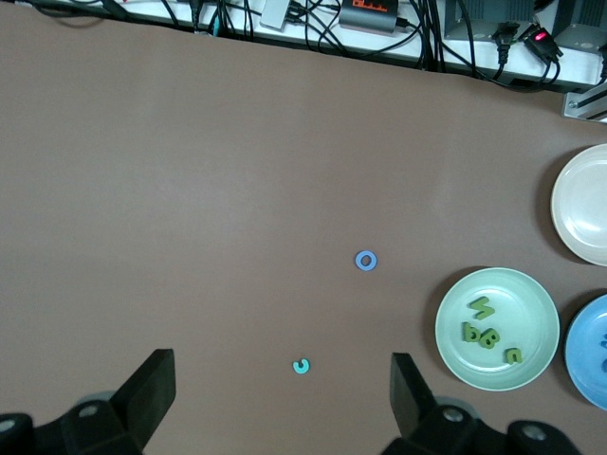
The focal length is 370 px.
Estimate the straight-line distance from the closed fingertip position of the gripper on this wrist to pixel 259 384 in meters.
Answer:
0.493

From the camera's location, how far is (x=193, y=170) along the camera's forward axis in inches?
24.20

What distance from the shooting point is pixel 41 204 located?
616 millimetres

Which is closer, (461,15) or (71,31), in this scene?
(461,15)

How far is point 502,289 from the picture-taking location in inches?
23.76

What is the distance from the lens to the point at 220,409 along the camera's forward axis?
61.3 centimetres

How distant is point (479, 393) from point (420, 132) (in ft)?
1.470

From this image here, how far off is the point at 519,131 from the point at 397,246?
0.281 m

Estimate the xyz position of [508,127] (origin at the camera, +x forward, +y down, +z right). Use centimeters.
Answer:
(61.1, -17.4, 33.9)

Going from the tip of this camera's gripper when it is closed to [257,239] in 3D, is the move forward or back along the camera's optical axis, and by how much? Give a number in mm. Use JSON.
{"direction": "forward", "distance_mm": 449}

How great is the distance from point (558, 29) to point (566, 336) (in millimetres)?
504

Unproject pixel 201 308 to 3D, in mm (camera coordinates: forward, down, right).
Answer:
(614, 129, -175)

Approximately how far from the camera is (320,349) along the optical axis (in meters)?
0.612

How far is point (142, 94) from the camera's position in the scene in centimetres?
61.6

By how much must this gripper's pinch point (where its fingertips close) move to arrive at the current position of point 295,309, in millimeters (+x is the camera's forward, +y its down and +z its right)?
(448, 67, -8)

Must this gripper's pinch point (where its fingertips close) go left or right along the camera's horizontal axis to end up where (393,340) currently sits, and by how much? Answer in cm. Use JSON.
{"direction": "right", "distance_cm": 15.5}

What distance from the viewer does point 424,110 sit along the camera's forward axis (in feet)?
2.008

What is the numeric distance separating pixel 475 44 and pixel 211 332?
25.93 inches

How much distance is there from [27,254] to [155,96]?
0.345 m

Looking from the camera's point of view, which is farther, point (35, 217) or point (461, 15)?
point (35, 217)

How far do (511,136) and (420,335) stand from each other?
36.6 cm

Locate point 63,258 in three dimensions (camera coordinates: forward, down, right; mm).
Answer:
(616, 45, -411)

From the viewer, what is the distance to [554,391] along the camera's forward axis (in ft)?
1.994

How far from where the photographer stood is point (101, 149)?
0.616m
